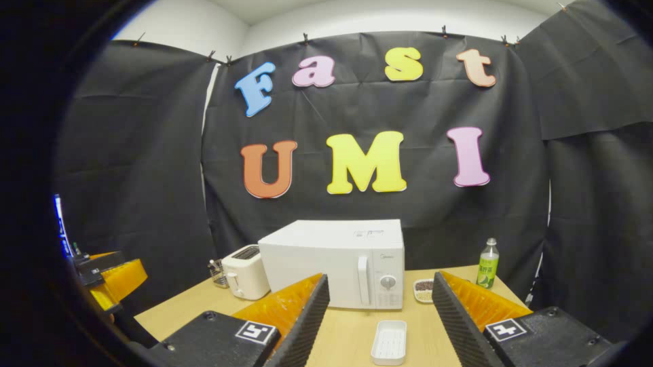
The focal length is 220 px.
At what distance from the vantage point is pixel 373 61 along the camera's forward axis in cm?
93.6

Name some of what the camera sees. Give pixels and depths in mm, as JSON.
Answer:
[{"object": "white microwave oven", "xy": [335, 262], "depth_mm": 546}, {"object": "white toaster", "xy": [244, 273], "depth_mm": 620}, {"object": "green bottle", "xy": [489, 263], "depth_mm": 473}, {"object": "white tray", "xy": [389, 342], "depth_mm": 349}]

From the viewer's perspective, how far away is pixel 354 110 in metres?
0.99

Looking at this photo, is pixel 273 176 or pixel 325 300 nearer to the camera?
pixel 325 300

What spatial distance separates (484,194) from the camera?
75.5 cm

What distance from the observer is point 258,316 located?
3.44 inches

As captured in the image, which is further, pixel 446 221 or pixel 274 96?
pixel 274 96

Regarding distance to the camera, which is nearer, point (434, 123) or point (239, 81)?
point (434, 123)

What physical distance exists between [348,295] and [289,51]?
1307 millimetres

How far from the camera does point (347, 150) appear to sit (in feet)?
3.26

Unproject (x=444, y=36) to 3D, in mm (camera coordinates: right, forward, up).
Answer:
(596, 816, 973)

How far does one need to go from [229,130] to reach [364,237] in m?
0.90

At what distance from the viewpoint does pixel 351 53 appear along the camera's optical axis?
0.95 meters

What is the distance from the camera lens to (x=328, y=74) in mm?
987

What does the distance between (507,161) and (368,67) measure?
0.85 meters

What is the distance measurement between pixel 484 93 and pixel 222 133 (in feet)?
4.40

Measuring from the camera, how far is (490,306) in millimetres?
69

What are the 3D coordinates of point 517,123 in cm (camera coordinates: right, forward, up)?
(85.8, 67.5, 33.8)
